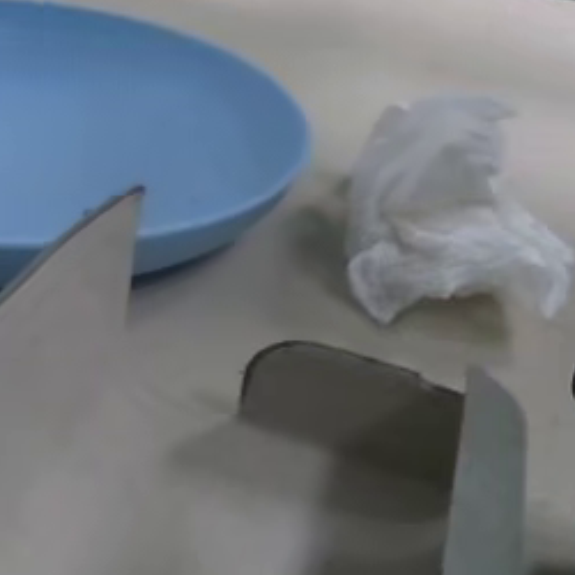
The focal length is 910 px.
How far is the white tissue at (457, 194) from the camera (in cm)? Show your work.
Physical size ≈ 5.5 cm
Endpoints: (454, 96), (462, 294)
Size in pixels = sqrt((462 - 454)^2 + (294 - 96)^2) = 198 px
Depth = focal length * physical size / size in pixels = 910 * 5.5 / 198 = 25.3 cm
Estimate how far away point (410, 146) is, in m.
0.25
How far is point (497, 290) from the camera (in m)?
0.27
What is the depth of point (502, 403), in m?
0.18
